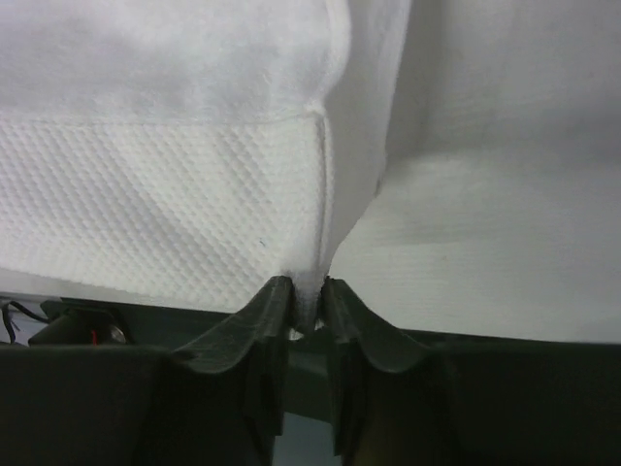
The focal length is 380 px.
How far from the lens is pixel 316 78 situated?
19.3 cm

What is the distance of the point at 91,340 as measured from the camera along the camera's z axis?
523 mm

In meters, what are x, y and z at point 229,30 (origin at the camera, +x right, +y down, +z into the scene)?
(-0.044, -0.111, 0.209)

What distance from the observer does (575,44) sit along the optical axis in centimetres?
15.0

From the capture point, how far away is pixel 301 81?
19.6 cm

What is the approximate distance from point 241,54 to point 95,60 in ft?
0.328

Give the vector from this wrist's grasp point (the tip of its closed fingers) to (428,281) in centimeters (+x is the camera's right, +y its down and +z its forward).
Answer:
(7.8, 1.2, 9.0)

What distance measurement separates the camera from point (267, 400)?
6.2cm

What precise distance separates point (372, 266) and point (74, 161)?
189 mm

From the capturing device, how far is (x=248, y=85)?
0.205 m

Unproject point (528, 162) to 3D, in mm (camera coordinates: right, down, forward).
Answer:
(104, -33, 179)

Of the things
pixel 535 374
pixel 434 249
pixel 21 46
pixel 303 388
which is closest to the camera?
pixel 535 374

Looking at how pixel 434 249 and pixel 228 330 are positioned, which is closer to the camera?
pixel 228 330

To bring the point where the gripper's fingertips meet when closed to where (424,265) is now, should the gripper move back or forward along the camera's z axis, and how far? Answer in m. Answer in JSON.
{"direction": "forward", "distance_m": 0.085}

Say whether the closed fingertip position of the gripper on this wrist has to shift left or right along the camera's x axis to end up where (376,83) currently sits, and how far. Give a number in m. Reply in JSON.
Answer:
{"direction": "right", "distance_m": 0.037}

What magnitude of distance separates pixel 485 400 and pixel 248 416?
0.115 feet

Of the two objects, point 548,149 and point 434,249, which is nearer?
point 548,149

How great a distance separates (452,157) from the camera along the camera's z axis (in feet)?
0.637

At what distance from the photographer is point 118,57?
0.762 ft

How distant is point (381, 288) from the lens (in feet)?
0.853

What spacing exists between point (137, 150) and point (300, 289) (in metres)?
0.128

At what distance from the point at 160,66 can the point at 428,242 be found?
0.190 meters

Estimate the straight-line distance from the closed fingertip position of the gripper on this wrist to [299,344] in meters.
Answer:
0.201

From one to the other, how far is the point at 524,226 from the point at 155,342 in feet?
1.420

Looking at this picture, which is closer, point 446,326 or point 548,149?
point 548,149

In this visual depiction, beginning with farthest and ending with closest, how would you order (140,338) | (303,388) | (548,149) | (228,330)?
(140,338), (303,388), (548,149), (228,330)

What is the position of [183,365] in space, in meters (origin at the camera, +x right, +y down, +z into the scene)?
(-0.011, 0.011, 0.032)
